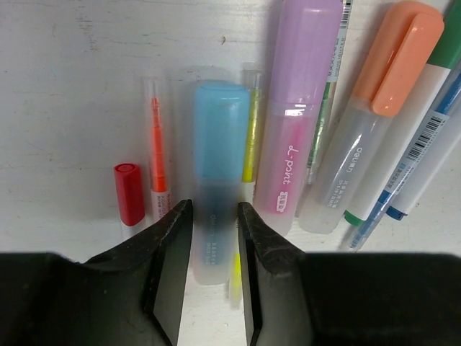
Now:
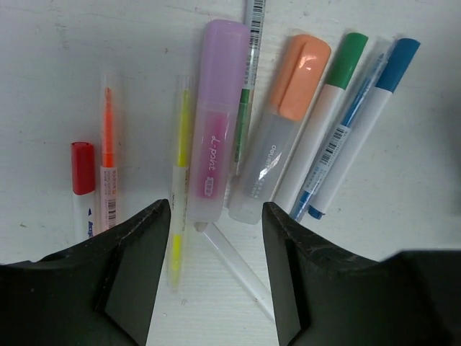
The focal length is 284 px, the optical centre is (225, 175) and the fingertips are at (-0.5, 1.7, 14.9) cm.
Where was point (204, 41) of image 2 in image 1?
[280, 23]
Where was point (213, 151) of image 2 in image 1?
[289, 163]
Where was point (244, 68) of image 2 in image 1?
[331, 56]
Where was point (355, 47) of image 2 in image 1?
out of view
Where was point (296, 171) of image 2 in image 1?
[379, 171]
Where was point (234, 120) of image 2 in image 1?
[315, 122]
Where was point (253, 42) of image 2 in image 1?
[342, 18]
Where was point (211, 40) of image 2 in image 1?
[291, 20]
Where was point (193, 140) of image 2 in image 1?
[262, 149]
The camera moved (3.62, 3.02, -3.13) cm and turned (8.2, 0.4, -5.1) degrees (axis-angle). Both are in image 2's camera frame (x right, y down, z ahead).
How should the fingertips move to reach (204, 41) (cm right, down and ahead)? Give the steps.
Match in image 1: (280, 23)
Lens distortion: small
Without the rotation = (280, 23) rotated by (-8.2, -0.4, 5.1) degrees = (285, 77)
Disparity in x = 285 - 204 = 81 px
Pixels from centre = 285 - 225 = 60 px
Depth = (focal length * move right - pixels from centre * move ahead) / disparity = (284 * 3.62 - 60 * (-3.13)) / 81 = (1028.08 - (-187.8)) / 81 = 1215.88 / 81 = 15.0 cm
Right of the camera = (x - centre x) * depth / focal length = (204 - 225) * 15.0 / 284 = -1.1 cm
Down from the camera = (y - centre y) * depth / focal length = (41 - 175) * 15.0 / 284 = -7.1 cm
From the fingertips = (right, down, depth) - fingertips = (-1.1, -7.1, 15.0) - (-0.5, 1.7, 14.9) = (-0.6, -8.8, 0.1) cm
Would the fingertips close on that exact spot? no
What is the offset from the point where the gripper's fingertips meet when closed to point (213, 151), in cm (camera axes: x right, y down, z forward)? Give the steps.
Match in image 1: (289, 163)
Lens distortion: small
Without the rotation = (289, 163) rotated by (-8.2, -0.4, 5.1) degrees = (286, 209)
Disparity in x = 286 - 213 = 73 px
Pixels from centre = 286 - 225 = 61 px
Depth = (focal length * move right - pixels from centre * move ahead) / disparity = (284 * 3.62 - 61 * (-3.13)) / 73 = (1028.08 - (-190.93)) / 73 = 1219.01 / 73 = 16.7 cm
Right of the camera = (x - centre x) * depth / focal length = (213 - 225) * 16.7 / 284 = -0.7 cm
Down from the camera = (y - centre y) * depth / focal length = (151 - 175) * 16.7 / 284 = -1.4 cm
From the fingertips = (right, down, depth) - fingertips = (-0.7, -1.4, 16.7) - (-0.5, 1.7, 14.9) = (-0.2, -3.1, 1.8) cm
Would the fingertips close on that exact spot? no
